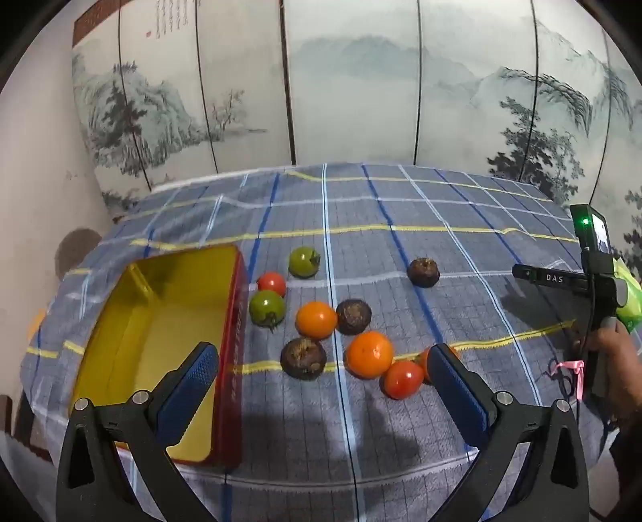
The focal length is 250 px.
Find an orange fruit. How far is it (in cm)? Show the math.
Location: (368, 354)
Edges: (356, 375), (383, 334)
Apparent size = √((383 - 356)² + (375 - 334)²) = 49 px
Actual size ≈ 3.9 cm
Depth = focal length · actual size / apparent size = 250 · 3.9 / 49 = 19.9 cm
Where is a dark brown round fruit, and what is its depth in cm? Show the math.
Location: (353, 312)
Edges: (337, 317), (371, 317)
Apparent size = 371 - 337 = 34 px
Actual size ≈ 3.1 cm
Depth = focal length · actual size / apparent size = 250 · 3.1 / 34 = 22.8 cm
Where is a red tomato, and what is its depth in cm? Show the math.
Location: (273, 281)
Edges: (258, 278), (285, 286)
Apparent size = √((285 - 258)² + (286 - 278)²) = 28 px
Actual size ≈ 3.1 cm
Depth = focal length · actual size / apparent size = 250 · 3.1 / 28 = 27.7 cm
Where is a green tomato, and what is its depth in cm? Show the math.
Location: (304, 258)
Edges: (303, 278), (306, 246)
Apparent size = √((306 - 303)² + (278 - 246)²) = 32 px
Actual size ≈ 3.6 cm
Depth = focal length · actual size / apparent size = 250 · 3.6 / 32 = 28.1 cm
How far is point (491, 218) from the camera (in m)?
0.352
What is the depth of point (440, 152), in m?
0.827
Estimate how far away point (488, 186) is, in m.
0.452
